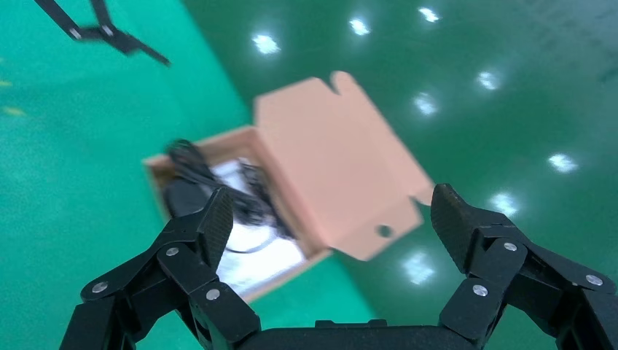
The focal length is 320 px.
please estimate depth for the lid at (342, 160)
Answer: around 554 mm
camera to the surface at (252, 187) distance pls
Answer: around 545 mm
The surface at (369, 187) — depth?
Answer: around 545 mm
Less than 840 mm from the camera: is that where the surface at (43, 33) is?
Answer: yes
Determine the distance from the lid at (342, 160) to the surface at (252, 187).
Answer: around 161 mm
Checking: how far is the surface at (22, 83) from my camera right now?
Answer: around 510 mm
I need the actual distance from the surface at (186, 128) to the surface at (369, 187), not the on-screen one.
Answer: around 339 mm
